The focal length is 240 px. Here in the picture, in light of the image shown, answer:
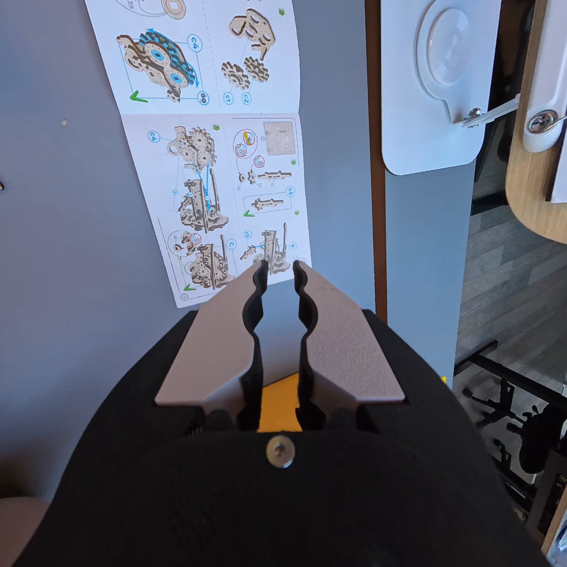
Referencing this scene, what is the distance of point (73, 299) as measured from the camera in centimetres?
19.1

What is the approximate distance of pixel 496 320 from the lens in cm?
199.8

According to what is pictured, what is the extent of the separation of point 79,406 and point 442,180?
46.4 cm

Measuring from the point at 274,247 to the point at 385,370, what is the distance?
189 mm

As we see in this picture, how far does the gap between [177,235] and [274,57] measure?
0.165m

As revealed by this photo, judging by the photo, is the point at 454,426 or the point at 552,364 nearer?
the point at 454,426

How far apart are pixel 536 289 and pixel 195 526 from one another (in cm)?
307.8

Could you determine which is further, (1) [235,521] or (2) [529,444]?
(2) [529,444]

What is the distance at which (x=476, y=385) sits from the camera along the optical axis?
7.157 feet

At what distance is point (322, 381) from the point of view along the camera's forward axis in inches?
2.71

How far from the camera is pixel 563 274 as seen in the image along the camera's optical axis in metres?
2.277

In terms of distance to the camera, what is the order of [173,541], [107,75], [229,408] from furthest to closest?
[107,75], [229,408], [173,541]

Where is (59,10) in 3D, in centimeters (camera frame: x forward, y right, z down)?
(14.8, -13.7, -16.7)

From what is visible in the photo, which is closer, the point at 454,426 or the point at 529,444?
the point at 454,426

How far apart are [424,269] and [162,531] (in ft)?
1.247

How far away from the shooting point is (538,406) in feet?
9.344

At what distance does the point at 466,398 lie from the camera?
2.144 metres

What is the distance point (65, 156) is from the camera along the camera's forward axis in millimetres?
166

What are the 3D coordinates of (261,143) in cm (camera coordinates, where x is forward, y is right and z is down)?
(21.1, -1.9, -12.3)

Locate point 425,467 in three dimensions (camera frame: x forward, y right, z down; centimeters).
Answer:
(4.8, 2.8, 3.6)

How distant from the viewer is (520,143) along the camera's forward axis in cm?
16.0

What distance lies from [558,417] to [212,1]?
2894 mm

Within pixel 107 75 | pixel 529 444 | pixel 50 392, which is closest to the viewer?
pixel 107 75
